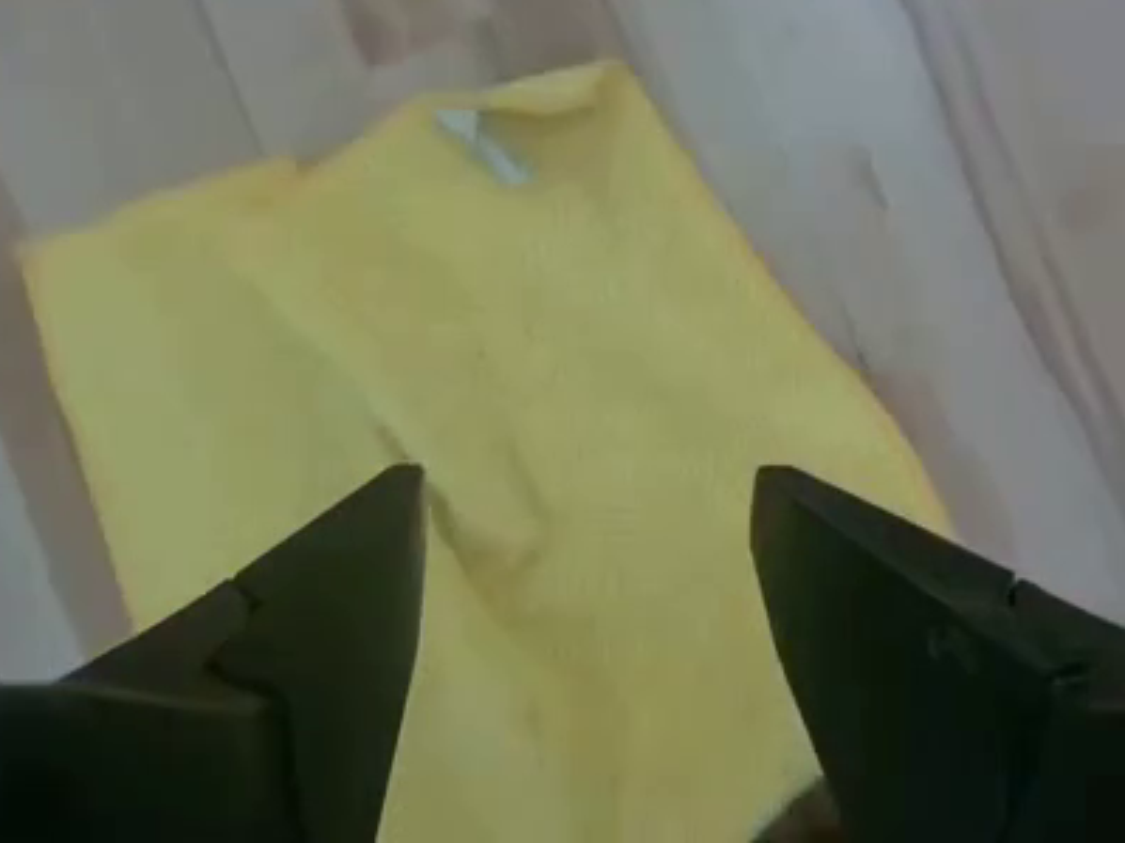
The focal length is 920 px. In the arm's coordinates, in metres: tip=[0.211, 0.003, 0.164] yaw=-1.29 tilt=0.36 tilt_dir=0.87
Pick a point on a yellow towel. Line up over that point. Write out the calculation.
Yellow towel: pixel (359, 311)
Where the gripper would land: (655, 367)
Error right in the picture ≈ -0.095 m
Error up in the picture ≈ 0.016 m
Picture right, in the arm's axes = (cos(yaw), sin(yaw)) = (cos(-1.29), sin(-1.29)) = (0.277, -0.961)
Picture up, in the arm's axes = (-sin(yaw), cos(yaw)) = (0.961, 0.277)
Move = error right × picture right + error up × picture up = -0.095 × (0.277, -0.961) + 0.016 × (0.961, 0.277) = (-0.011, 0.096) m
Target = tip + move = (0.211, 0.003) + (-0.011, 0.096) = (0.200, 0.099) m
Length of the move = √((-0.011)² + 0.096²) = 0.097 m
Lined up before the move (within 0.02 m)? 0.097 ≥ 0.02, so no
